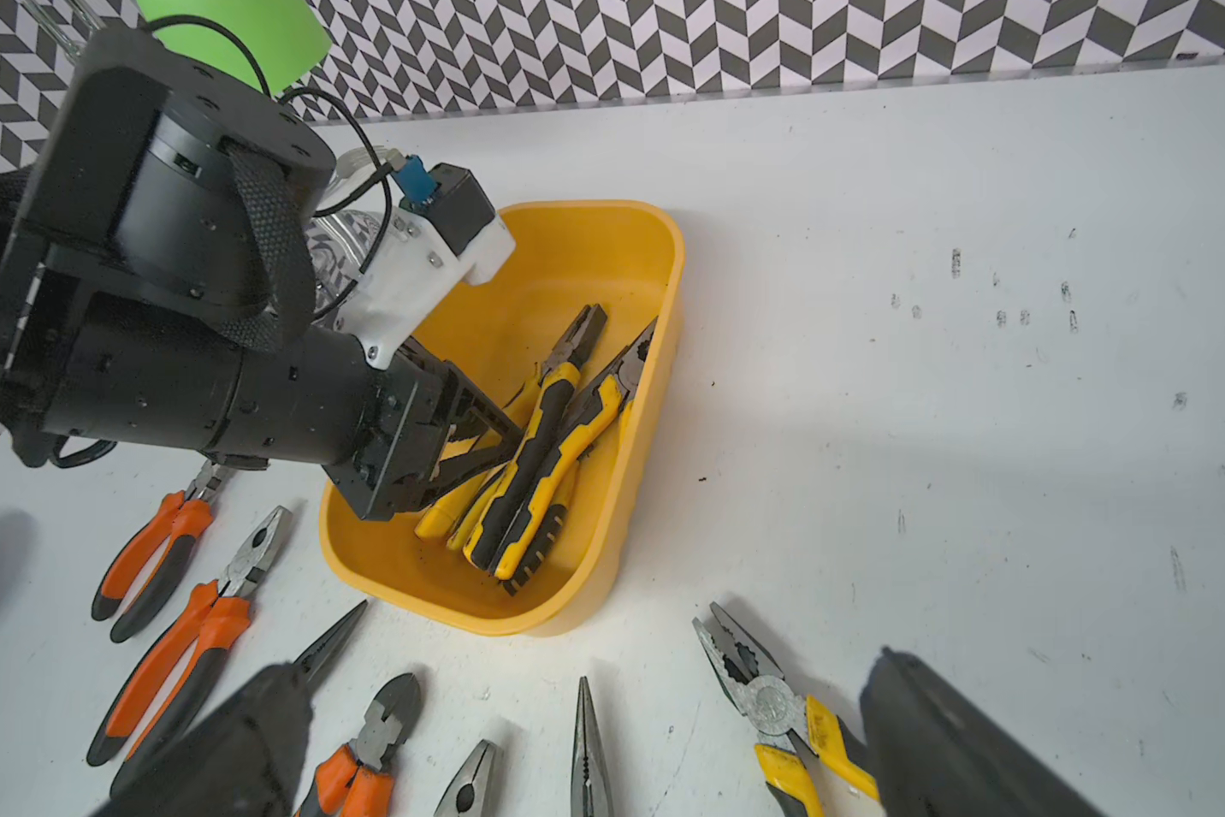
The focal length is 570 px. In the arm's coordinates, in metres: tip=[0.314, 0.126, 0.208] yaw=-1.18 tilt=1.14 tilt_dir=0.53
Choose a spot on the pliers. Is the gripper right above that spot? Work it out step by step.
Pliers: pixel (795, 721)
Spot straight below the gripper: (693, 769)
Offset right in the image ≈ 0.045 m
Offset up in the image ≈ 0.013 m
Image right, in the arm's axes = (cos(yaw), sin(yaw)) = (cos(-1.18), sin(-1.18)) = (0.381, -0.925)
Image up, in the arm's axes = (-sin(yaw), cos(yaw)) = (0.925, 0.381)
Move = offset right × image right + offset up × image up = 0.045 × (0.381, -0.925) + 0.013 × (0.925, 0.381) = (0.029, -0.037) m
Goal = tip + move = (0.314, 0.126) + (0.029, -0.037) = (0.343, 0.089) m
Distance to move = √(0.029² + (-0.037)²) = 0.047 m
Lined up (within 0.02 m)? 0.047 ≥ 0.02, so no
